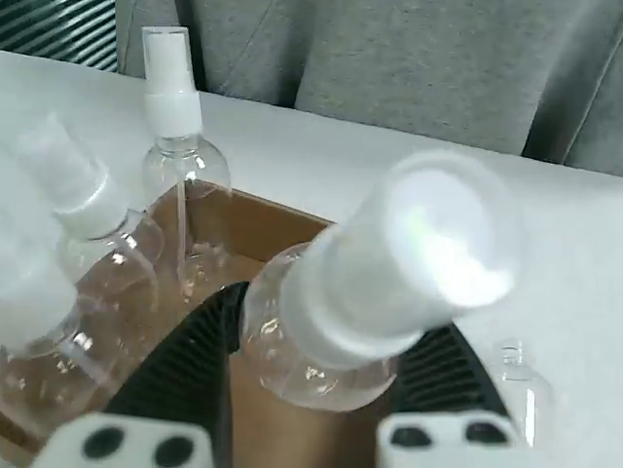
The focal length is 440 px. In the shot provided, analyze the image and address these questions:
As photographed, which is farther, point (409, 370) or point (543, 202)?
point (543, 202)

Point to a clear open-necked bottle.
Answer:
[516, 374]

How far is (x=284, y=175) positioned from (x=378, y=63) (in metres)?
0.128

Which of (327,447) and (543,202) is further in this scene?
(543,202)

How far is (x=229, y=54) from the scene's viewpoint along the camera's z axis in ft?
1.364

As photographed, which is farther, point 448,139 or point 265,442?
point 448,139

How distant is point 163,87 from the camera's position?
19.1 centimetres

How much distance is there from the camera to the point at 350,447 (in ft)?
0.758

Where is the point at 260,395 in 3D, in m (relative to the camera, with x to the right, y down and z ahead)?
(-0.033, 0.090, 0.245)

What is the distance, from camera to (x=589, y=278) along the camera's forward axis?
31.5cm

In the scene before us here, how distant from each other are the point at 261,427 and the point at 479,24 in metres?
0.326

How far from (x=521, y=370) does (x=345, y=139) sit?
257mm

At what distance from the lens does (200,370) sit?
0.311 feet

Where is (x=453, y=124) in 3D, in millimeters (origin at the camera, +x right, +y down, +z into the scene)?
(126, -103, 414)

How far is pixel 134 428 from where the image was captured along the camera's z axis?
73mm

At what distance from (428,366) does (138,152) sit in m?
0.357

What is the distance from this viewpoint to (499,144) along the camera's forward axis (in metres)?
0.416

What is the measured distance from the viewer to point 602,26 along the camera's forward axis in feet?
1.076
